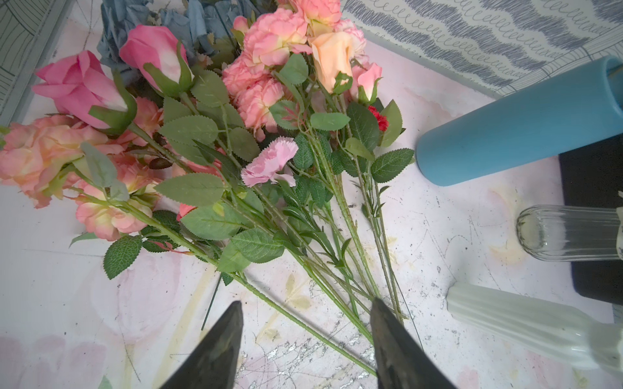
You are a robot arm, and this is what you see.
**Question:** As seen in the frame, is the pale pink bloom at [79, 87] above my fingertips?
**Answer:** yes

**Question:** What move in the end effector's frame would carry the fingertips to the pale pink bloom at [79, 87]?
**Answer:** 0.167 m left / 0.079 m up / 0.112 m forward

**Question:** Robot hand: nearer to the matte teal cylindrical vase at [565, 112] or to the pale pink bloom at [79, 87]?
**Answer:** the pale pink bloom

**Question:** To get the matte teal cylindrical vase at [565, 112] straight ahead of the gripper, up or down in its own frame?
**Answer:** up

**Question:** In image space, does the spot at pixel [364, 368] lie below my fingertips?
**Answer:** yes

